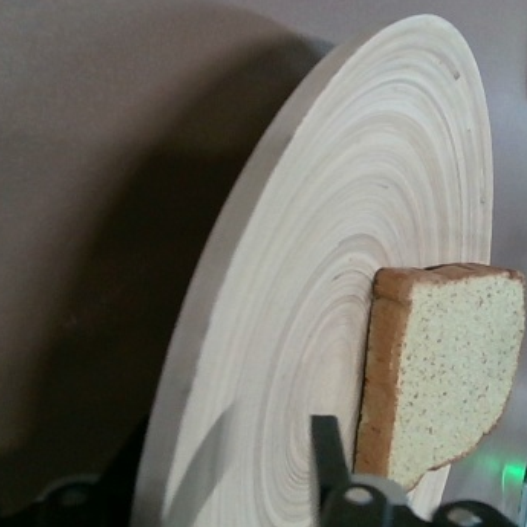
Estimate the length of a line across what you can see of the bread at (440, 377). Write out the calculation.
True size ≈ 10.7 cm
Endpoints: (430, 469), (453, 264)
Apparent size = √((453 − 430)² + (469 − 264)²) = 206 px
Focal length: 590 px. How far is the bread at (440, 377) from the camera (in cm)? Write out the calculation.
Depth = focal length × true size / apparent size = 590 × 10.7 / 206 = 30.6 cm
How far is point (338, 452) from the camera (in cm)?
13.7
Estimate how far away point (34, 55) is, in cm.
12.6
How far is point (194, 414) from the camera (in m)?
0.114
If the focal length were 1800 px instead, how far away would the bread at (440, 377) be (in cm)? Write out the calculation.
Depth = focal length × true size / apparent size = 1800 × 10.7 / 206 = 93.5 cm
